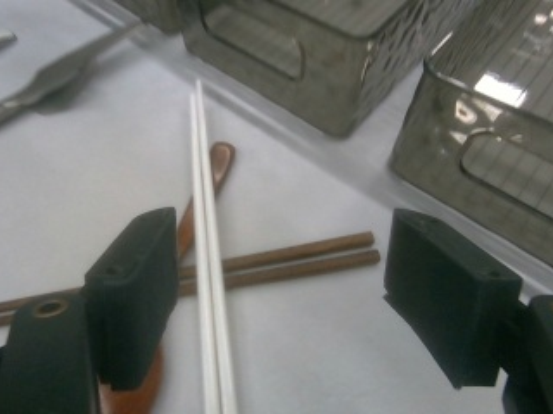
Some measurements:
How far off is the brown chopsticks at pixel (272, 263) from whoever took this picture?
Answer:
0.204 m
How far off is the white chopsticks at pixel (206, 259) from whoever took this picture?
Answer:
0.207 m
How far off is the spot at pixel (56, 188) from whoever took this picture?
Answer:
0.229 m
